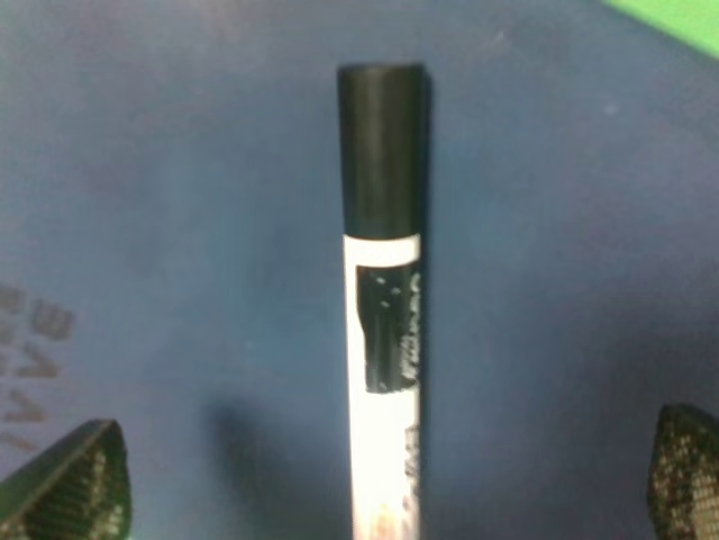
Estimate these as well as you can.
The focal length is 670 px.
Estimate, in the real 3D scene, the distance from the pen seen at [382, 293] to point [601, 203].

roughly 50 millimeters

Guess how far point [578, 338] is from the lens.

roughly 150 millimeters

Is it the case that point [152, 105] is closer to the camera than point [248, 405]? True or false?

true

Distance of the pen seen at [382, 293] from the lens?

roughly 132 millimeters

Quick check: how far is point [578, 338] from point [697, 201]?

roughly 37 millimeters

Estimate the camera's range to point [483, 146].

roughly 138 millimeters

